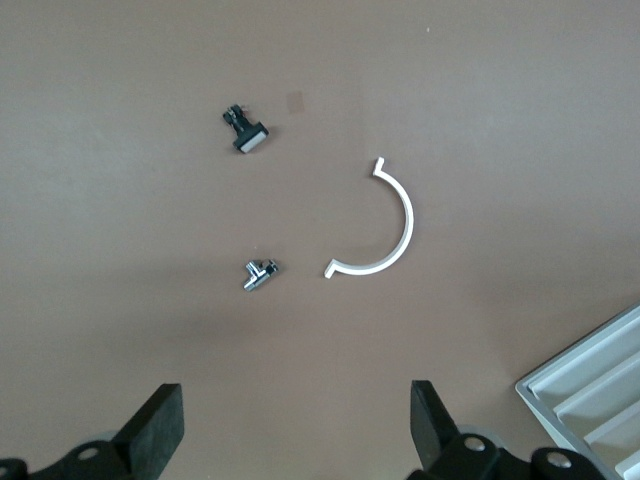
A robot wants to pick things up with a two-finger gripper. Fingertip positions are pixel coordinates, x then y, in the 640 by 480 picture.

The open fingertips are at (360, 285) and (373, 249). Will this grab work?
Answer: Yes

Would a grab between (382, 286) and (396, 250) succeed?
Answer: No

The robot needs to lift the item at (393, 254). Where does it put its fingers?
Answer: [[393, 236], [412, 245]]

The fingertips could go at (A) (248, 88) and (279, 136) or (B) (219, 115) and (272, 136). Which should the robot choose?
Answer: B

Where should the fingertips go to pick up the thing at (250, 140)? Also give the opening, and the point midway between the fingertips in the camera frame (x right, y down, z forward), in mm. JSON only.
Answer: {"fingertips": [[235, 99], [256, 155]], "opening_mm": 85, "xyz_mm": [-114, -172, 572]}

